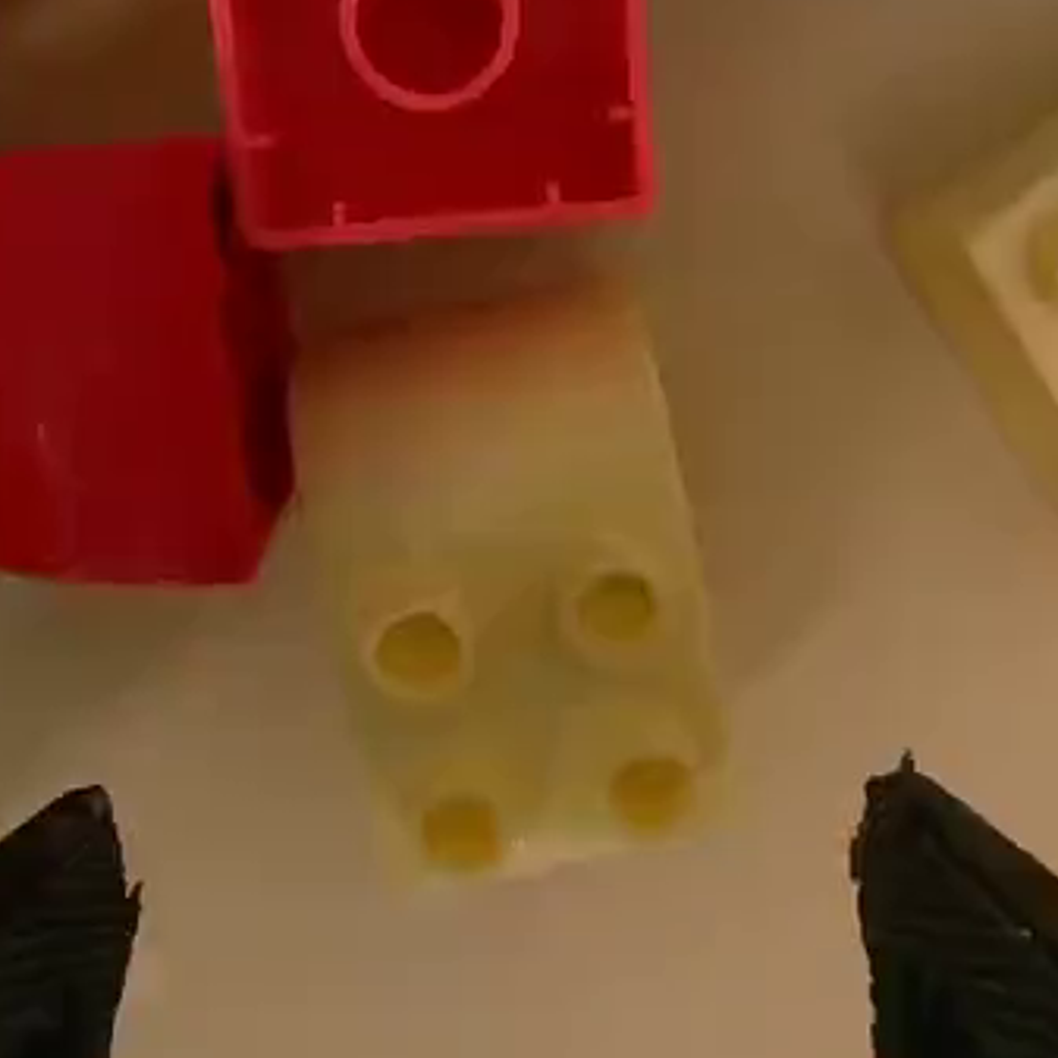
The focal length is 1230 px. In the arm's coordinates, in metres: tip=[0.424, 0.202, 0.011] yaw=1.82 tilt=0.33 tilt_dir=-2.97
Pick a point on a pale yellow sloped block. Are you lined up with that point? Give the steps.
Pale yellow sloped block: at (513, 588)
Spot straight below the gripper: (494, 800)
Offset right in the image ≈ 0.002 m
Offset up in the image ≈ 0.019 m
Image right, in the arm's axes = (cos(yaw), sin(yaw)) = (cos(1.82), sin(1.82)) = (-0.247, 0.969)
Image up, in the arm's axes = (-sin(yaw), cos(yaw)) = (-0.969, -0.247)
Move = offset right * image right + offset up * image up = 0.002 * (-0.247, 0.969) + 0.019 * (-0.969, -0.247) = (-0.019, -0.003) m
Goal = tip + move = (0.424, 0.202) + (-0.019, -0.003) = (0.405, 0.199) m
Distance to move = sqrt((-0.019)^2 + (-0.003)^2) = 0.019 m
Lined up (within 0.02 m)? 0.019 < 0.02, so yes
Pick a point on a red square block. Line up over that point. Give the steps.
Red square block: at (428, 17)
Spot straight below the gripper: (494, 800)
Offset right in the image ≈ -0.005 m
Offset up in the image ≈ 0.064 m
Image right, in the arm's axes = (cos(yaw), sin(yaw)) = (cos(1.82), sin(1.82)) = (-0.247, 0.969)
Image up, in the arm's axes = (-sin(yaw), cos(yaw)) = (-0.969, -0.247)
Move = offset right * image right + offset up * image up = -0.005 * (-0.247, 0.969) + 0.064 * (-0.969, -0.247) = (-0.061, -0.021) m
Goal = tip + move = (0.424, 0.202) + (-0.061, -0.021) = (0.363, 0.181) m
Distance to move = sqrt((-0.061)^2 + (-0.021)^2) = 0.065 m
Lined up already (within 0.02 m)? 0.065 >= 0.02, so no
